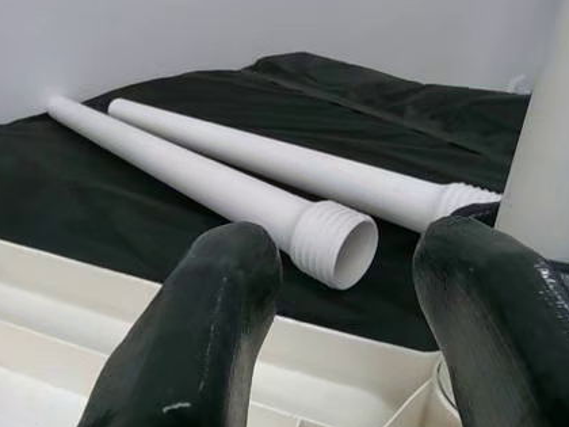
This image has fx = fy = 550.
Compare the depth of the point at (470, 271) and the point at (38, 391). Which is farther? Tell me briefly.
Looks like the point at (38, 391).
How much distance separates the camera from the point at (179, 340)? Report lengths in metres. Tell me briefly.
That's 0.065m.
How far would I have to move to get from the point at (98, 387) to the point at (470, 271) in a straight line? Report lengths in metres. Tell me briefly.
It comes to 0.051m.
Find the distance between the point at (184, 141) and the camera. Report lengths in metres. Tell me briefly.
Estimated at 0.568m.
What's the distance from my viewpoint to the point at (98, 387)? Report lengths in metres. Tell me briefly.
It's about 0.065m away.
How far off is the point at (179, 340) from the point at (38, 391)? Report lengths in metres. Tell me briefly.
0.277m or so.
